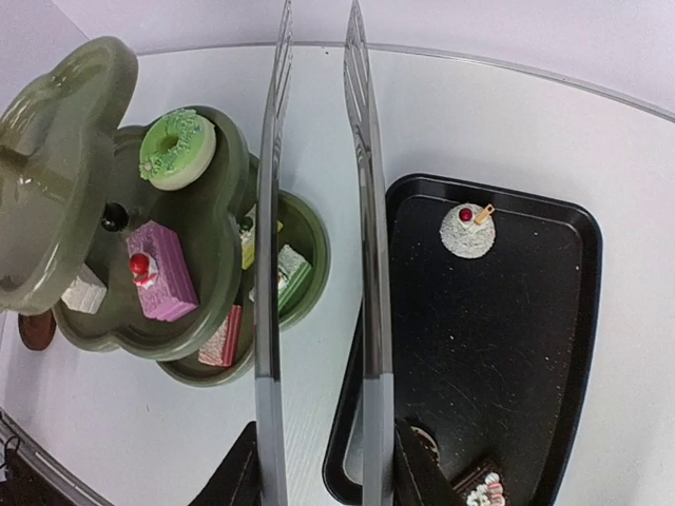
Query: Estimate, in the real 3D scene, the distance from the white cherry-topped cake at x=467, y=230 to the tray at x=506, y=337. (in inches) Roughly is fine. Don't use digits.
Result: five inches
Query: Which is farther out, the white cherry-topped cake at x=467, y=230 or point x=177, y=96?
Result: point x=177, y=96
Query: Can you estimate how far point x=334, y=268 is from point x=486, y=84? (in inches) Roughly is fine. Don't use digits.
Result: twelve inches
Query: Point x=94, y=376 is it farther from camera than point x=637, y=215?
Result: yes
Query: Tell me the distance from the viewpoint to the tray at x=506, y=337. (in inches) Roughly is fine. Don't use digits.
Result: thirteen inches
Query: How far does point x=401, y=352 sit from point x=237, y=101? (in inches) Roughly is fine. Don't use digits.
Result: fifteen inches
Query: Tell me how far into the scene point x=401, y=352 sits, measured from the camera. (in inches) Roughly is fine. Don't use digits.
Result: fourteen inches
